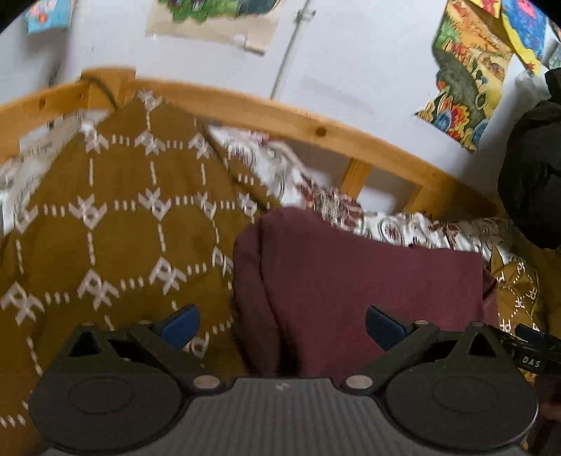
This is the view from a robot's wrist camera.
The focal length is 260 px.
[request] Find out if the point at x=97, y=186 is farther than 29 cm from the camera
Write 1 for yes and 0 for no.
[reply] 0
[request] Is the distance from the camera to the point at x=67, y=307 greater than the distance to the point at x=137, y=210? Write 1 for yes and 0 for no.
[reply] 0
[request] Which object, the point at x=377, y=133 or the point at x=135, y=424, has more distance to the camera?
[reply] The point at x=377, y=133, by depth.
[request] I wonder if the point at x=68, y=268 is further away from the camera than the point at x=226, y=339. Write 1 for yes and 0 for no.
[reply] 0
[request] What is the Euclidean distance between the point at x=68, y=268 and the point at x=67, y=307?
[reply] Straight line: 3.2 cm.
